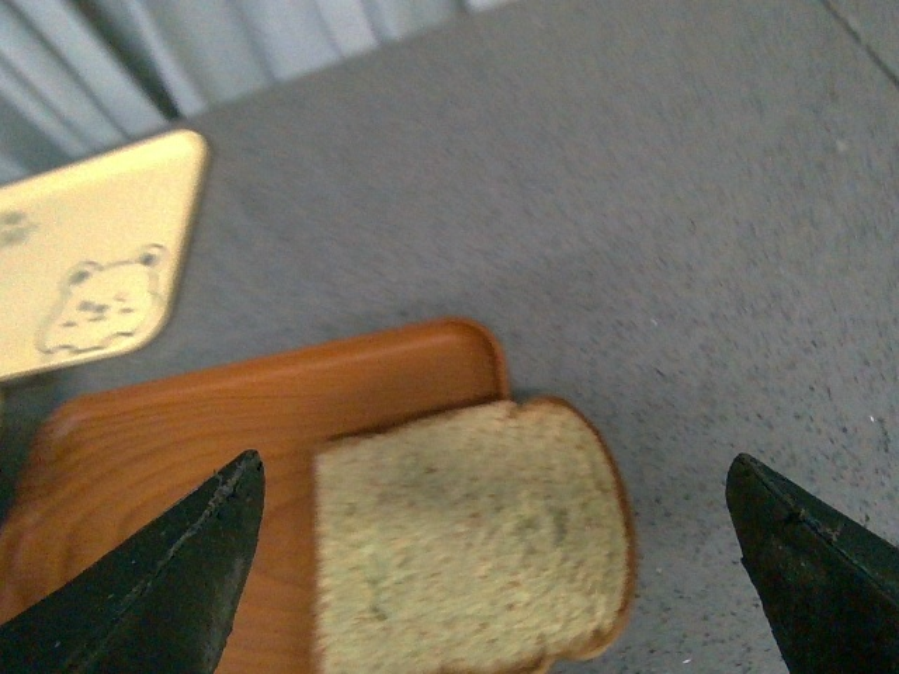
1. how much to nudge the hand left or right for the brown crust @ 582,652
right by 0.041 metres
2. How long is a straight line from the fingertips to the pale yellow rectangular tray @ 117,284?
0.425 metres
3. The brown crust @ 582,652 - up or down from the gripper axis in the wrist image?
down
